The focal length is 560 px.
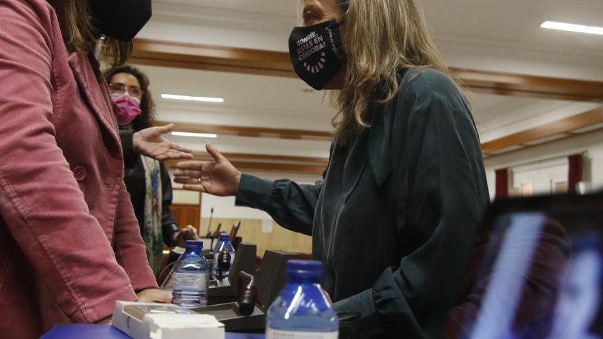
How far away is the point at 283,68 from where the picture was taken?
5990 mm

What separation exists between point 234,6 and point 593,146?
5779 mm

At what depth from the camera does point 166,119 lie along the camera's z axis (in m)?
10.1

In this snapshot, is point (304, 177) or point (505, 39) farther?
point (304, 177)

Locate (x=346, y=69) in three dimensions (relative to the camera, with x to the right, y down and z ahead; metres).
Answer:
(0.11, -0.25, 1.40)

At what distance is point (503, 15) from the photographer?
5.40m

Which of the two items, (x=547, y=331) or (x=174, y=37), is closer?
(x=547, y=331)

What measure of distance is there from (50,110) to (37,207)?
0.16 m

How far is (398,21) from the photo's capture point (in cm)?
134

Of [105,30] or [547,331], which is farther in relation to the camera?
[105,30]

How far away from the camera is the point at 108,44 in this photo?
1.36 meters

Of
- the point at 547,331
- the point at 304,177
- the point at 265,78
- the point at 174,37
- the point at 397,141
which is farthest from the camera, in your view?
the point at 304,177

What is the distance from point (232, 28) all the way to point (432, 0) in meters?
2.03

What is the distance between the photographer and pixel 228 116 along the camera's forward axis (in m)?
9.93

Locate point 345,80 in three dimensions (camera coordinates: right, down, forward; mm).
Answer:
(108, -218, 1369)

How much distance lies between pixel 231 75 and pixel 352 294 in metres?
6.85

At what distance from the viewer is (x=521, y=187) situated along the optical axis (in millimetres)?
10160

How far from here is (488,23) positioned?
5.64m

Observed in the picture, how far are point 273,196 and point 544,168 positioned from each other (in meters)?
8.90

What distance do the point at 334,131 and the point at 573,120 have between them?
24.0ft

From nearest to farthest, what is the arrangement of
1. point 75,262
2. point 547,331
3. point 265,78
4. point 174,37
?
1. point 547,331
2. point 75,262
3. point 174,37
4. point 265,78

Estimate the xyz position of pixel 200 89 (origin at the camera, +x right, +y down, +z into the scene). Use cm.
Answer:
(-152, -122, 858)

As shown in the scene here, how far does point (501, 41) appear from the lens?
20.1 ft
